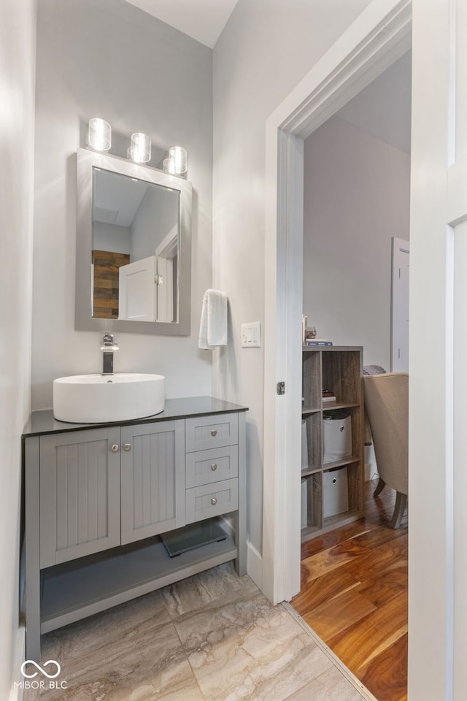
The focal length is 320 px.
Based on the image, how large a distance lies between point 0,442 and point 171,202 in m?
1.50

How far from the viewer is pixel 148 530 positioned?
1250 mm

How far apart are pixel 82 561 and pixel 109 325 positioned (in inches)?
41.5

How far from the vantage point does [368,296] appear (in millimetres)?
2658

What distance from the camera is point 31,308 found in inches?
54.5

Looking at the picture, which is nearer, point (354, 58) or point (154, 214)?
point (354, 58)

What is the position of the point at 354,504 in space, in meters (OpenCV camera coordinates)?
(0.76, 0.96, 1.98)

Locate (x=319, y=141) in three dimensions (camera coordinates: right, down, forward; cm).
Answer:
(64, -156, 236)

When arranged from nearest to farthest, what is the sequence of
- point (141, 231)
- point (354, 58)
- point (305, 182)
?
point (354, 58) → point (141, 231) → point (305, 182)

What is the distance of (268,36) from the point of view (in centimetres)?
138

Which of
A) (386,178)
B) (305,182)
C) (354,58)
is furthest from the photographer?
(386,178)

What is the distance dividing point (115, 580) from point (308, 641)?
757 mm

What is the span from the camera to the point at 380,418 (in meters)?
1.89

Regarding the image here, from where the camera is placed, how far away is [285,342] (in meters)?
1.32

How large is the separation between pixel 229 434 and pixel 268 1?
1905 millimetres

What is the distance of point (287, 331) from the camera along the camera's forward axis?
4.34 feet

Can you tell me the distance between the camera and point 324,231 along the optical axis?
2.40m

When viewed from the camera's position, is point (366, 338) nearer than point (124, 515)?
No

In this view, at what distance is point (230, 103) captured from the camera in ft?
5.60

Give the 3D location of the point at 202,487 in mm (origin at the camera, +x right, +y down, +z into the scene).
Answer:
(-134, 592, 1372)

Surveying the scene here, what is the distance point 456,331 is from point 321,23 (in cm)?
117

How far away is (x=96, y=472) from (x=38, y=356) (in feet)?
2.00

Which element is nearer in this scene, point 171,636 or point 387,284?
point 171,636
